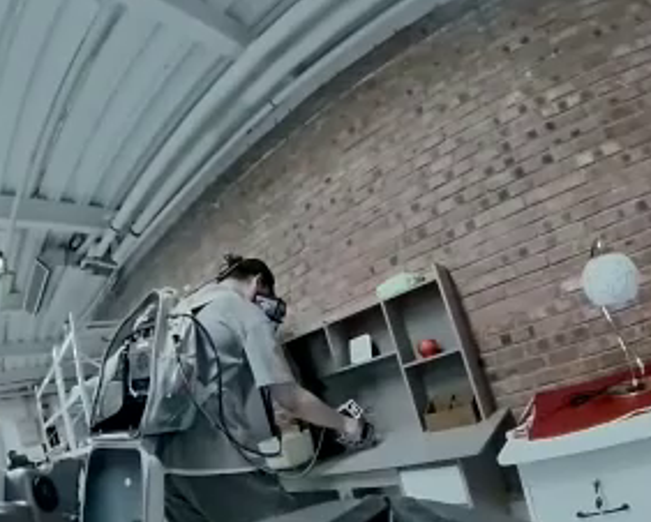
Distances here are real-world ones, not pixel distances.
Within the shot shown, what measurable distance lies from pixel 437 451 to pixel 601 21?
5.793ft

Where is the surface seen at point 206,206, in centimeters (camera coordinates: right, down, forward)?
(-85.2, -39.6, 252.5)

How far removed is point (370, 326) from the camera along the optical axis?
4.943 feet

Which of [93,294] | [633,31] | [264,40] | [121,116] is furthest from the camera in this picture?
[93,294]

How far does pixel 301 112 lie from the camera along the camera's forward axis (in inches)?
79.46

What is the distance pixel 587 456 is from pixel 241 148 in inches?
93.78

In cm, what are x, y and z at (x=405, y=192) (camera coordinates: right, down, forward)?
(34.4, -30.8, 151.9)

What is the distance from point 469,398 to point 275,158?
168.8cm

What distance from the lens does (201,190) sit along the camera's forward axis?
258.9 cm

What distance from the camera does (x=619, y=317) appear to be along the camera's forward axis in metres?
0.910

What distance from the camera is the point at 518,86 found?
1245mm

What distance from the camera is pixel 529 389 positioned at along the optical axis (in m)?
1.070

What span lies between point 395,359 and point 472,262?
0.522 m

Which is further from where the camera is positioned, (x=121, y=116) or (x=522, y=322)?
(x=121, y=116)

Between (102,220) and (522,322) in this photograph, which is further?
(102,220)

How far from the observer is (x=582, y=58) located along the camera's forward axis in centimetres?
108.2

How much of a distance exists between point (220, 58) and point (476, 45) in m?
1.460

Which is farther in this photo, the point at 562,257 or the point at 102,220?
the point at 102,220

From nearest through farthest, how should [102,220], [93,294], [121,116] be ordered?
1. [121,116]
2. [102,220]
3. [93,294]

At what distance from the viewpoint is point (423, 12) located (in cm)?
157.9

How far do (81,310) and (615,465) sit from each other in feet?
15.915

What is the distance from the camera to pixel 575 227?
3.444 feet

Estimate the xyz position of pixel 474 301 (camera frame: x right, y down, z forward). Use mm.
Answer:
(574, 147, 1258)
